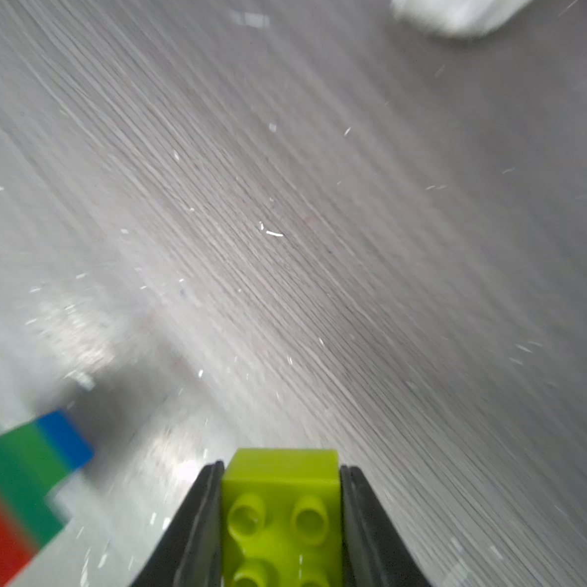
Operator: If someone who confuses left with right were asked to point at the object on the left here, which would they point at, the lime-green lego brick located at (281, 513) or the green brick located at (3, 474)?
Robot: the lime-green lego brick
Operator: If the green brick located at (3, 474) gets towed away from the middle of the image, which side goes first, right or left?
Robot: left
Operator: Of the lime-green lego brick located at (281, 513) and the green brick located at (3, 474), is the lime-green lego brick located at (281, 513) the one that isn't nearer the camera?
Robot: no
